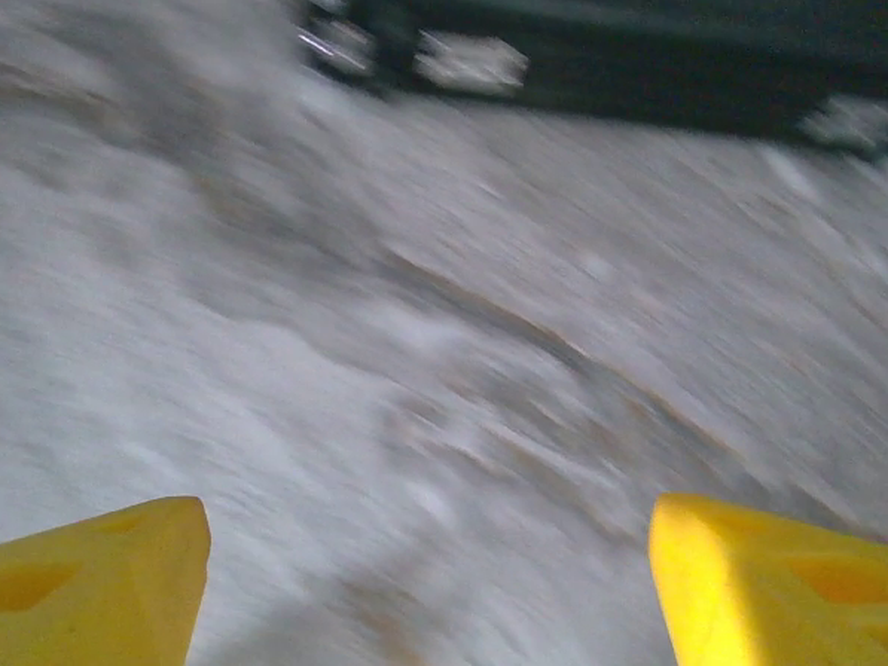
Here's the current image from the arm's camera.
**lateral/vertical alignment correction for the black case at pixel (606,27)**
6.4 centimetres right and 7.4 centimetres up, then it's aligned.

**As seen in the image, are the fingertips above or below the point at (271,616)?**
The fingertips appear above the point at (271,616) in the image.

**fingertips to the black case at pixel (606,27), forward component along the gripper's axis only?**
Approximately 16.6 centimetres.

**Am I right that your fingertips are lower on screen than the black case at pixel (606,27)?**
Yes.

